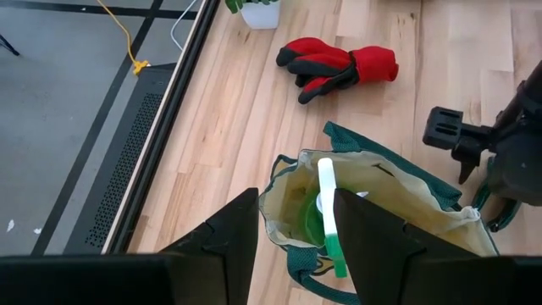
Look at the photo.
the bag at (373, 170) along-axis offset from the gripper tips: 13.4 cm.
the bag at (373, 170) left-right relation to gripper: Right.
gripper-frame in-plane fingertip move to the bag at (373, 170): 8.1 cm to the right / 4.3 cm down.
